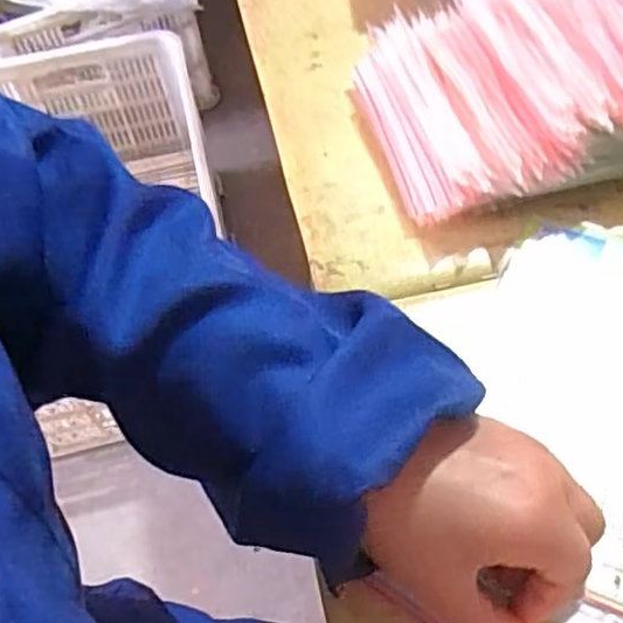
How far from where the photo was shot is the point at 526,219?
485 mm

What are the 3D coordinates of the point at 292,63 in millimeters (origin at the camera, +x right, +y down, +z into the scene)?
(-11, -188, 609)

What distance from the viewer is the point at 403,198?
49.7 cm

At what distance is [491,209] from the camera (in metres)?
0.487

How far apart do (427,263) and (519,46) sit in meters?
0.153

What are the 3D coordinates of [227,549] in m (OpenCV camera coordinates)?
(-0.121, 0.357, 1.106)

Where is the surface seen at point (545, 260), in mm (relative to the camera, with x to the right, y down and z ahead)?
(147, -31, 462)

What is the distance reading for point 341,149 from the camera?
0.541 m

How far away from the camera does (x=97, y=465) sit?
120.5 cm

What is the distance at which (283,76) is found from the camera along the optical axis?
1.971 ft

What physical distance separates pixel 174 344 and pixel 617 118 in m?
0.311

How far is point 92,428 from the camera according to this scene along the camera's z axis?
3.989 feet

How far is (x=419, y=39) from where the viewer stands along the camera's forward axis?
53.8 centimetres

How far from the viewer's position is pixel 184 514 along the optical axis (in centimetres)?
114.0

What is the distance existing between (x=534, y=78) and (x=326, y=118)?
0.154 metres
